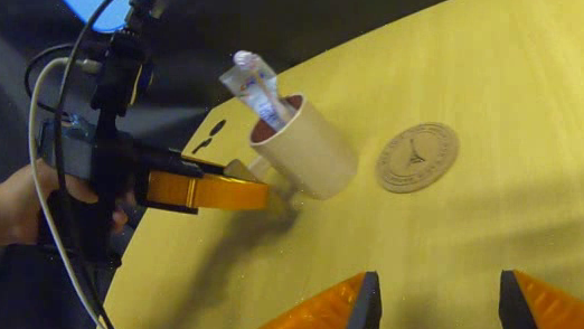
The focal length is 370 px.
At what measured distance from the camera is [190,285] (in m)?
0.467

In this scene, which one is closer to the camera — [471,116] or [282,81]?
[471,116]

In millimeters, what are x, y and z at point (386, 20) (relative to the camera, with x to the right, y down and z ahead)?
(159, -296, 585)

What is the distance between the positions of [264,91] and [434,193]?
0.636 feet

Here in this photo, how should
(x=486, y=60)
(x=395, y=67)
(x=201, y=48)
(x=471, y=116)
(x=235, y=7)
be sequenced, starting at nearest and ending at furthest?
(x=471, y=116) < (x=486, y=60) < (x=395, y=67) < (x=235, y=7) < (x=201, y=48)

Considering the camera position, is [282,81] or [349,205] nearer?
[349,205]

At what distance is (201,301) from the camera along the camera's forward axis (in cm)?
42.4

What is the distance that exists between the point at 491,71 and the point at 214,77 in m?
0.633

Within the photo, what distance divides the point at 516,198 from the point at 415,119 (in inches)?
6.89

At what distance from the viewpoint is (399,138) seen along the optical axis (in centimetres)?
36.5

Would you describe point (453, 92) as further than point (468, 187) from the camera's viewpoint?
Yes

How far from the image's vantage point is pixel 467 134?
0.989 ft

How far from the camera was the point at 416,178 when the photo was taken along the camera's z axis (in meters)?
0.311

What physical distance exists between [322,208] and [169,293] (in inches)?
12.35

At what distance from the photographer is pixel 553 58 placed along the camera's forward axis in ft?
0.908

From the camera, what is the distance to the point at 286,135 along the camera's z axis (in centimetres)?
33.9

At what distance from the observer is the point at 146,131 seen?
3.208ft

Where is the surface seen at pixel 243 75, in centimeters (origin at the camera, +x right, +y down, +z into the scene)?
(-5.1, -9.5, 34.2)

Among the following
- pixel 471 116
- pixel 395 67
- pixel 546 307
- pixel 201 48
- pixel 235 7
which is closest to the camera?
pixel 546 307

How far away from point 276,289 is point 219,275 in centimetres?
11.8

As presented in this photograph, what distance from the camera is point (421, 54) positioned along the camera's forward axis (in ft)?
1.496

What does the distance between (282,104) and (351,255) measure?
177 millimetres

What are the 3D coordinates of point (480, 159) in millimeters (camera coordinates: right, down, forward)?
(158, -2, 272)
